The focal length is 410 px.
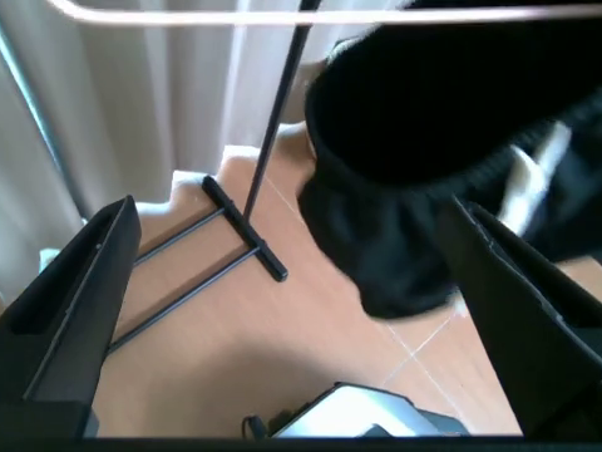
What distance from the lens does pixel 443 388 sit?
118.6 centimetres

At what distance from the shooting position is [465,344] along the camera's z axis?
1.264 m

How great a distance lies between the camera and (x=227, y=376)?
3.406 ft

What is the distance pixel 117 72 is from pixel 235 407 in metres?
0.812

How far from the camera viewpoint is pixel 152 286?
3.591 feet

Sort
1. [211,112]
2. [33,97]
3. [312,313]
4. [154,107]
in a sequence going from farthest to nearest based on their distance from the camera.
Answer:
[312,313] → [211,112] → [154,107] → [33,97]

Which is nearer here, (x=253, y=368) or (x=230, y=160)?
(x=253, y=368)

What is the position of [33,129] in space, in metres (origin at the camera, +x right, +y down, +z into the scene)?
(-0.459, -0.165, 0.654)

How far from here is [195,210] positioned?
1.229 m

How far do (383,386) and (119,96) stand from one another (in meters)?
0.977

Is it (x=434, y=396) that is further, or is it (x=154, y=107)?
(x=434, y=396)

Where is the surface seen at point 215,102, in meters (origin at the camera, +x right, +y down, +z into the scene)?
(-0.208, -0.296, 0.963)

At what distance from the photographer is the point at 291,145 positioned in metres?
1.445

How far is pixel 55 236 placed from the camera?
38.45 inches

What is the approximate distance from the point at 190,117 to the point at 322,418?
76.0 centimetres

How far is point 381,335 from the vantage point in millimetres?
1200

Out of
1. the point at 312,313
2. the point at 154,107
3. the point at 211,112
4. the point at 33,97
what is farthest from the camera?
the point at 312,313

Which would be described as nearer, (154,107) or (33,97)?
(33,97)

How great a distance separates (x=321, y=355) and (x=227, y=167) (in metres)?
0.659

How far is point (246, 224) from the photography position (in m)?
1.210

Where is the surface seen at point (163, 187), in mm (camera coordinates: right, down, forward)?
(-385, -107, 1106)

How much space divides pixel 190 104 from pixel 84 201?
33.7 cm

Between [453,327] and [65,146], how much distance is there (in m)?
1.149
